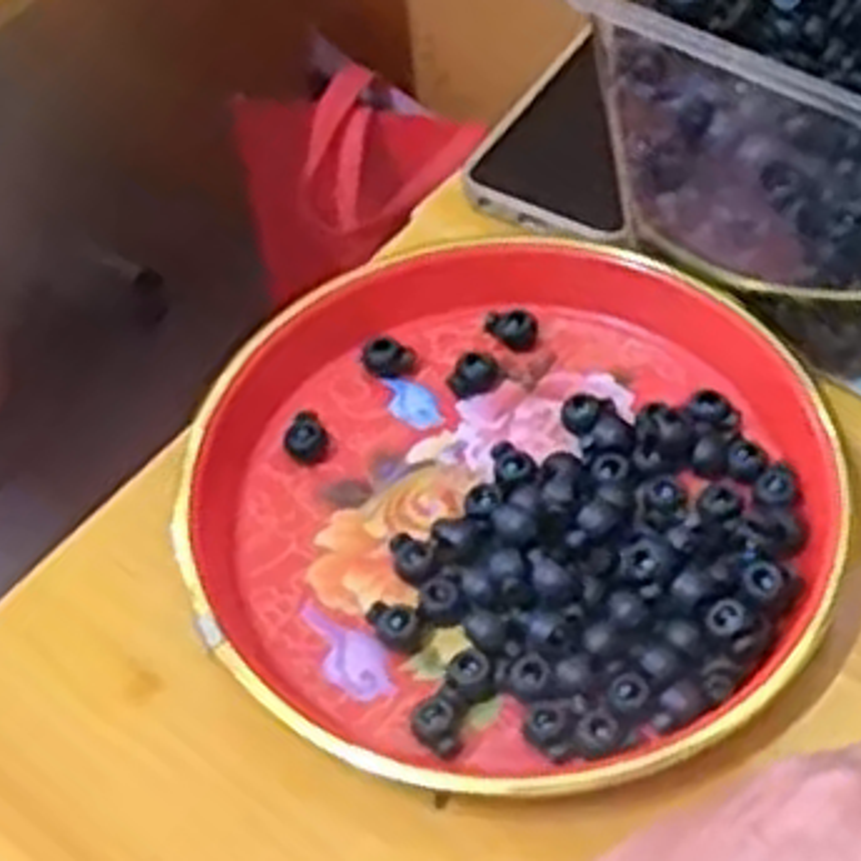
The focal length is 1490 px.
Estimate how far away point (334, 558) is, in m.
0.513
